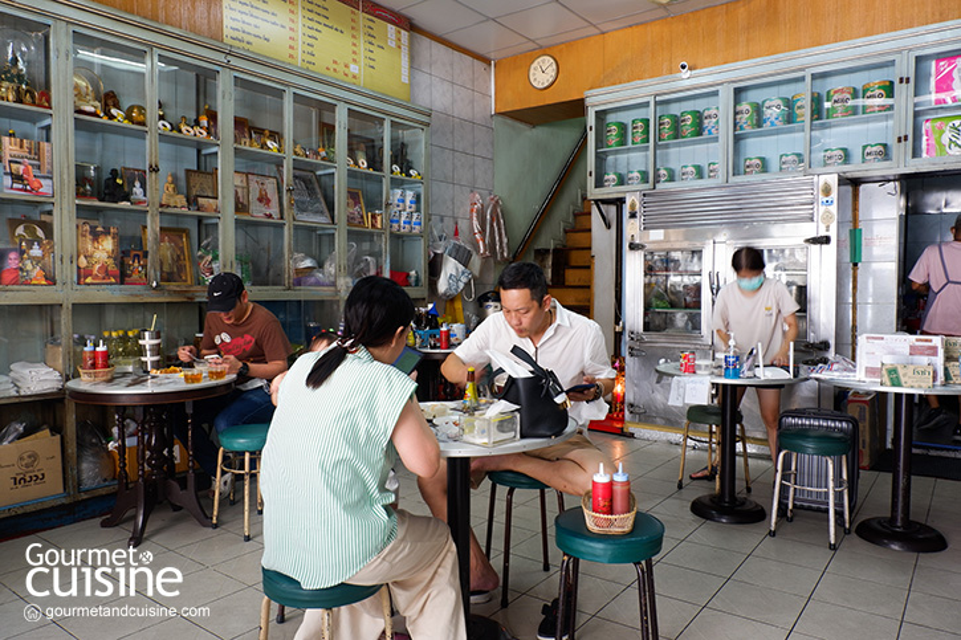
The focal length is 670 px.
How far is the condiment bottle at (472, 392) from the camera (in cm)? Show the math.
Endpoints: (468, 367), (472, 412)
Actual size: about 18.6 cm
Size in the image = sqrt((472 - 468)^2 + (412 - 367)^2) = 45 px
Distance = focal length * actual size / size in the image = 670 * 18.6 / 45 = 276.9 cm
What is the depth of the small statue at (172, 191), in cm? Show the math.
Endpoints: (170, 172), (170, 207)
Actual size: about 24.1 cm
Size in the image = 207 - 172 = 35 px
Distance = focal length * actual size / size in the image = 670 * 24.1 / 35 = 461.3 cm
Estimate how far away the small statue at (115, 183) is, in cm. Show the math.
Endpoints: (115, 168), (115, 203)
Actual size: about 22.2 cm
Size in the image = 203 - 168 = 35 px
Distance = focal length * actual size / size in the image = 670 * 22.2 / 35 = 425.0 cm
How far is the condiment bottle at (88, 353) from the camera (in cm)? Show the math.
Endpoints: (88, 340), (88, 369)
Actual size: about 17.1 cm
Size in the image = 369 - 340 = 29 px
Distance = focal length * actual size / size in the image = 670 * 17.1 / 29 = 395.1 cm
